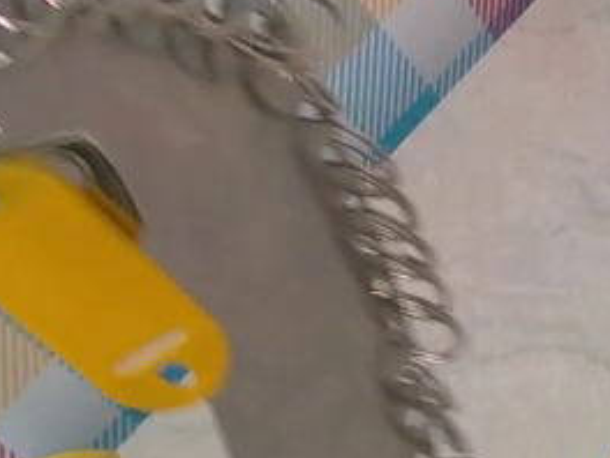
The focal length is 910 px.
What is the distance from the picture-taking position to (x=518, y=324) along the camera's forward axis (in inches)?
23.09

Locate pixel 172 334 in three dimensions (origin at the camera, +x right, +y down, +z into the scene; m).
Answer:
(-0.019, 0.015, 0.133)

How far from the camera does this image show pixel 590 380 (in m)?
0.519

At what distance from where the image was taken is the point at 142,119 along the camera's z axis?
12.9 cm

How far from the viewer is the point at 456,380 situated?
593mm

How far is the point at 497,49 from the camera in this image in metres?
0.845

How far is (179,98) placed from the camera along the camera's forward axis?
13.1cm

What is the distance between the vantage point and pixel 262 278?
142mm

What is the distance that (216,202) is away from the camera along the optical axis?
136 mm

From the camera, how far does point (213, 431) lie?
73.9 cm
